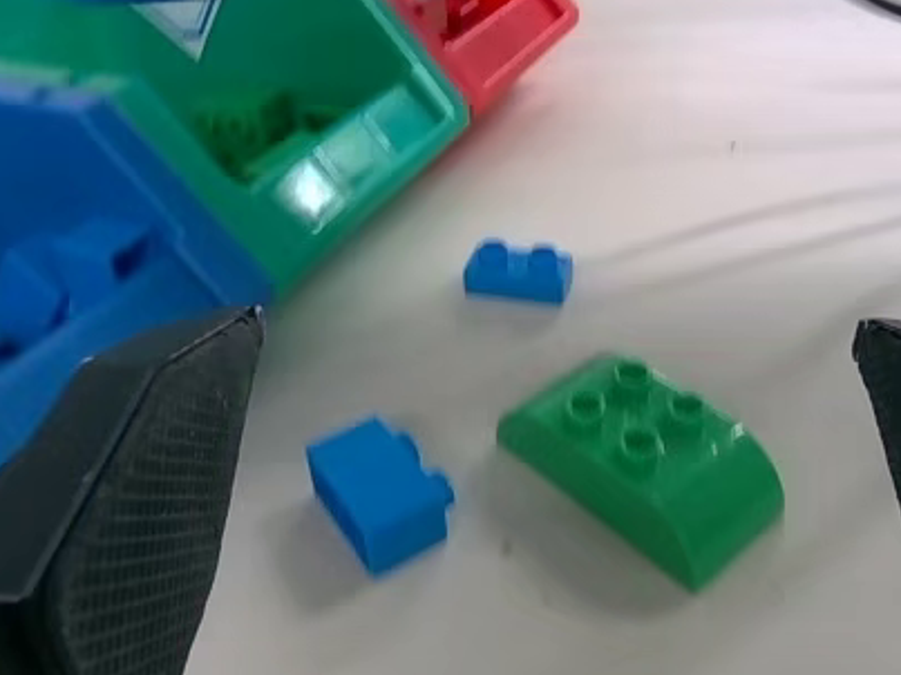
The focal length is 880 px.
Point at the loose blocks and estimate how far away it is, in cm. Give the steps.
Pixel: (645, 463)
Edge pixels: (552, 382), (755, 540)
Size in pixels = sqrt((755 - 552)^2 + (540 - 382)^2) = 257 px
Real size: about 5.7 cm
Distance = focal length * real size / size in pixels = 880 * 5.7 / 257 = 19.5 cm
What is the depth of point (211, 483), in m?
0.083
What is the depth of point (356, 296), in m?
0.275
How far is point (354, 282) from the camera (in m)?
0.281
